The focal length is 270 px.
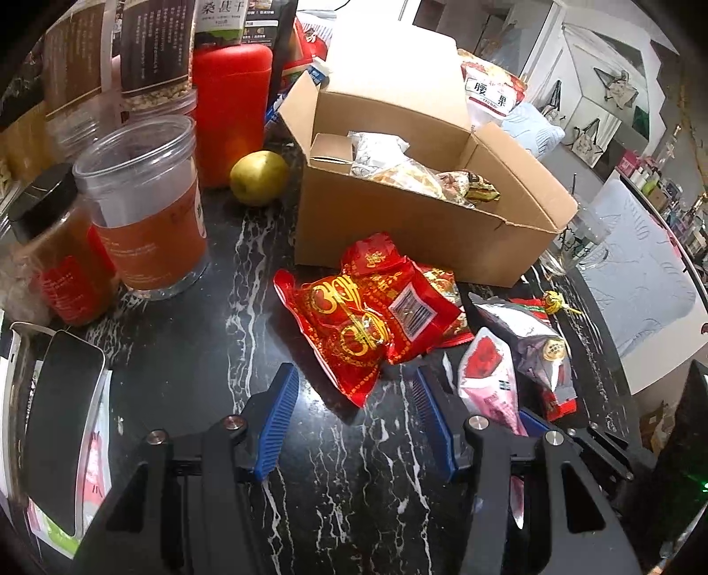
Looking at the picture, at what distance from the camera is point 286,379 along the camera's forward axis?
10.4 cm

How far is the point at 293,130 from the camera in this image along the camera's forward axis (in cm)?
13.3

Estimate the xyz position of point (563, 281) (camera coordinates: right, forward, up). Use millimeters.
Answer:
(314, 317, 26)

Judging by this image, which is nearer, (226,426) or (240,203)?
(226,426)

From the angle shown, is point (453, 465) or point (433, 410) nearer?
point (453, 465)

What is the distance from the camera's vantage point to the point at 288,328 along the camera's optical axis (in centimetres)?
18.0

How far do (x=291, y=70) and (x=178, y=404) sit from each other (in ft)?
1.302

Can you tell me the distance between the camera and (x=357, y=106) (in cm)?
29.5

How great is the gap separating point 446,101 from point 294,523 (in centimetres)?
50.1

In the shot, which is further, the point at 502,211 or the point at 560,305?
the point at 502,211

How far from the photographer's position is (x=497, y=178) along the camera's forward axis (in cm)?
28.7

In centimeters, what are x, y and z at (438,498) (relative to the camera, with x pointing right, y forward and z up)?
(5.5, 13.2, -12.7)

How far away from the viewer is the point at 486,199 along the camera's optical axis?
0.958 ft

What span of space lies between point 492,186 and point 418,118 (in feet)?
0.465

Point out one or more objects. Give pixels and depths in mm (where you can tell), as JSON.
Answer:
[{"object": "red canister", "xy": [232, 111], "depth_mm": 182}, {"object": "pink pouch", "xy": [487, 381], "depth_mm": 156}, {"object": "dark phone", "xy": [58, 425]}, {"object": "red-and-gold snack bag", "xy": [367, 323], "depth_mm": 150}, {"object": "silver pouch", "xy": [531, 341], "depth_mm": 177}, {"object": "yellow-green pear", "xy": [259, 177], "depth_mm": 207}]

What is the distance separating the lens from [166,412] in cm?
12.5

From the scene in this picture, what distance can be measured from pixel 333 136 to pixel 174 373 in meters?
0.304

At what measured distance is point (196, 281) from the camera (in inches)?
7.13
